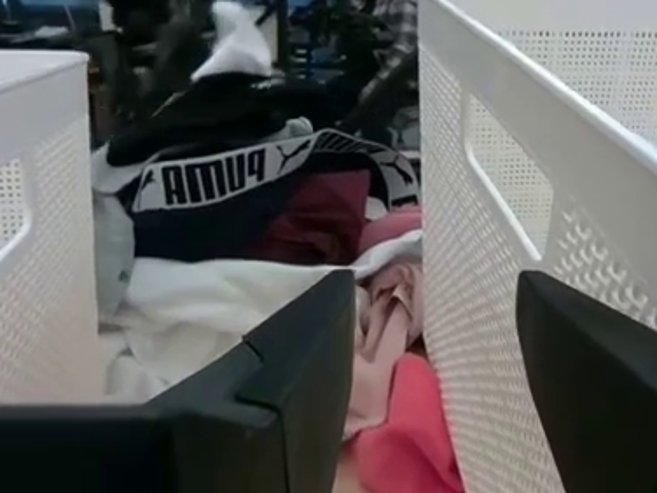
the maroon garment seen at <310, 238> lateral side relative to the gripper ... left
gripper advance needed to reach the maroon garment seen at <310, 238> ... 11 in
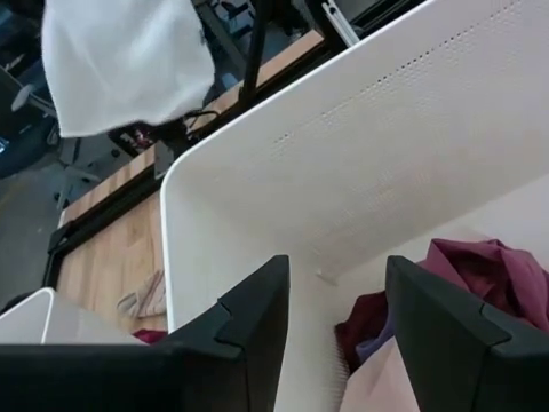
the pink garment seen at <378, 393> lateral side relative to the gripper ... right
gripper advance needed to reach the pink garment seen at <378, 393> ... 4 in
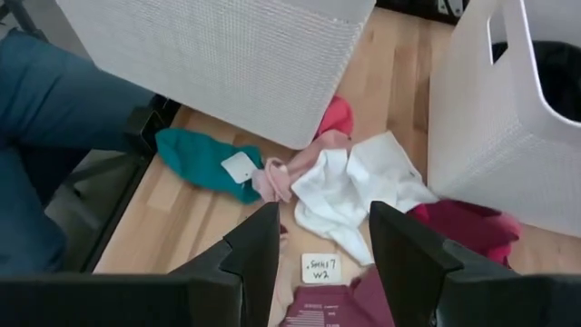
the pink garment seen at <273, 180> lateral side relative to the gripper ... left
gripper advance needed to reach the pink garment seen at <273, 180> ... 9 in
